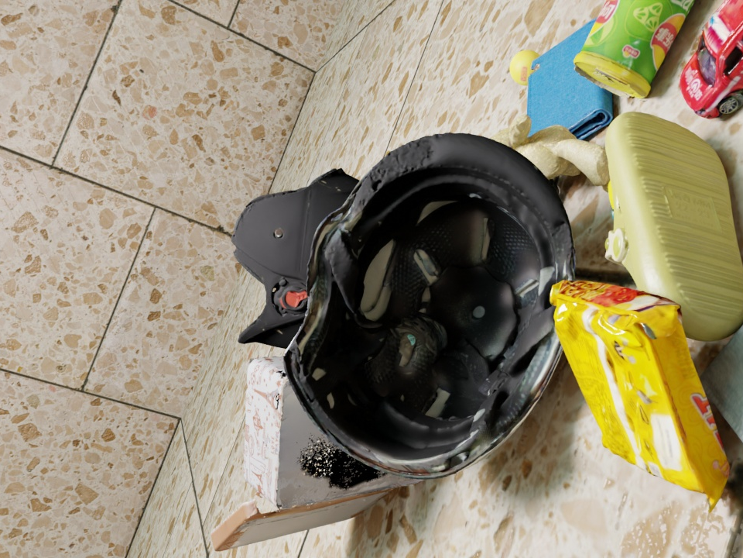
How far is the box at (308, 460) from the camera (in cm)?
73.1
